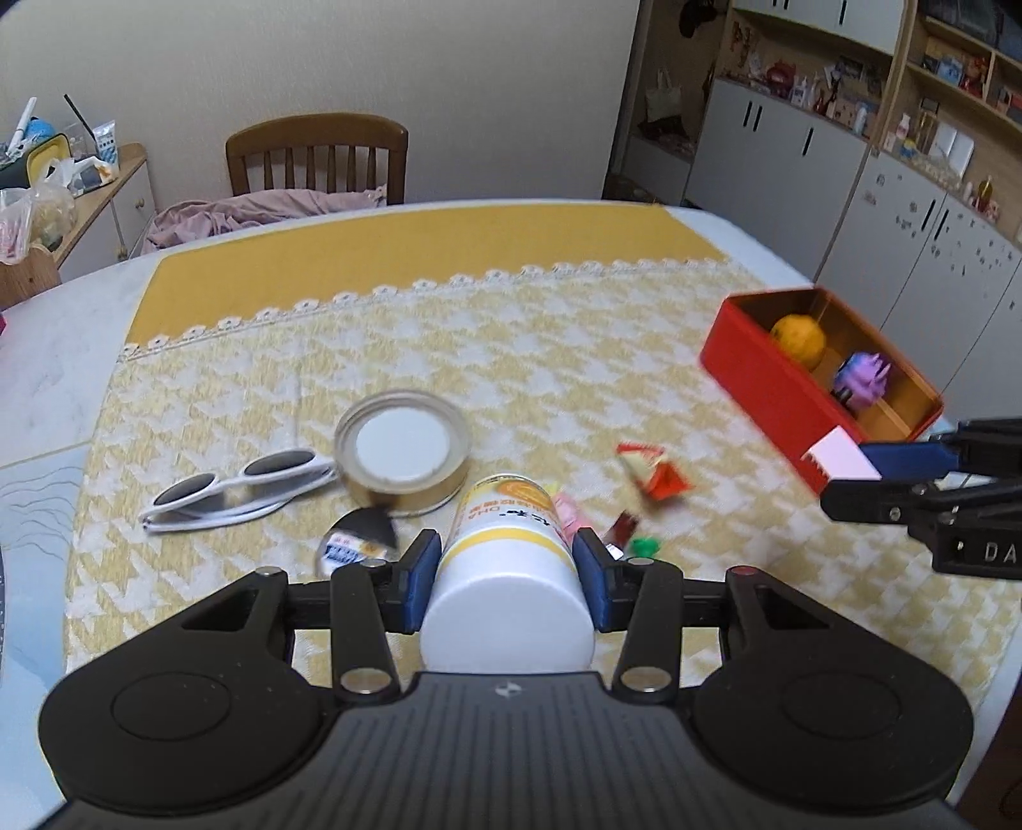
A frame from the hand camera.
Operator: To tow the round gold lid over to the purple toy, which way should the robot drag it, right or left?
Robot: Right.
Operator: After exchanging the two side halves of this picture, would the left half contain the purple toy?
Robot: Yes.
